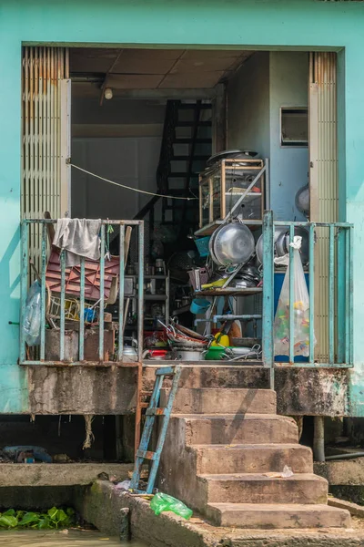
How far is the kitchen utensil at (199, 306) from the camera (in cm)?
1427.3
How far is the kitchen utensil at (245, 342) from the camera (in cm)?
1228.1
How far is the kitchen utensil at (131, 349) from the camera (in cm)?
1096.1
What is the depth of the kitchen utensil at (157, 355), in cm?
1275.0
